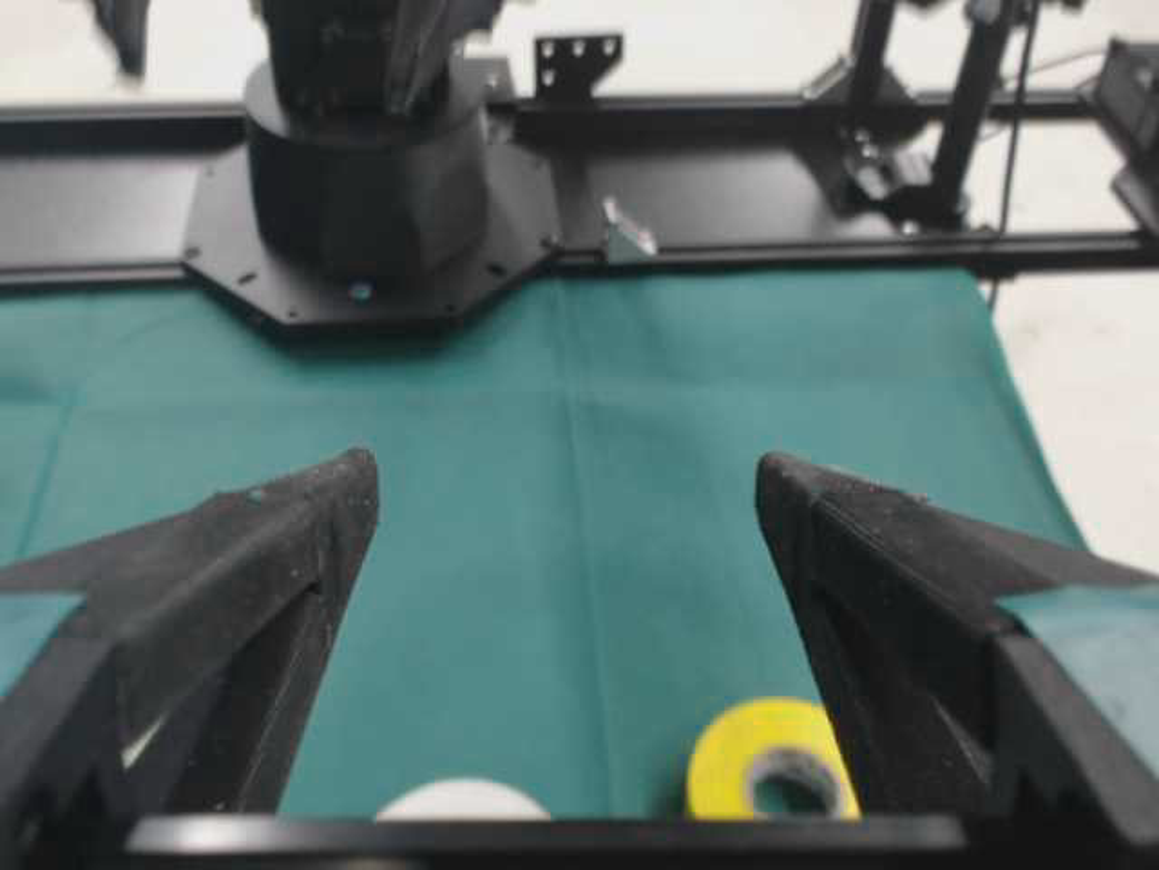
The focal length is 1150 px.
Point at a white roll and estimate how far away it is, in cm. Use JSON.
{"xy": [464, 800], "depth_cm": 40.1}
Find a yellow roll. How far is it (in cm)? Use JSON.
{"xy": [772, 765], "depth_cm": 42.7}
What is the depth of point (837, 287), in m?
0.65
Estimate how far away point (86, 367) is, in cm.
58.1
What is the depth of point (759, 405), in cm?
58.0
